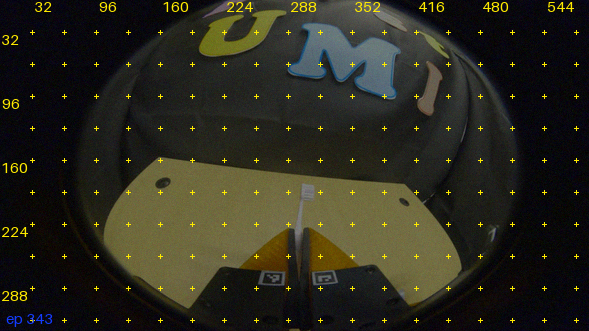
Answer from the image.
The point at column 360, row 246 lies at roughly 30.0 centimetres from the camera.
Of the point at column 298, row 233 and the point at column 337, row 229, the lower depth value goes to the point at column 298, row 233.
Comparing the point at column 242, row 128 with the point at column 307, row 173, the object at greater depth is the point at column 307, row 173.
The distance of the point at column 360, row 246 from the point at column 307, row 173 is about 36.9 centimetres.
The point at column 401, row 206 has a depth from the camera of 47.1 centimetres.
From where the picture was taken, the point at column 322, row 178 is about 57.6 centimetres away.
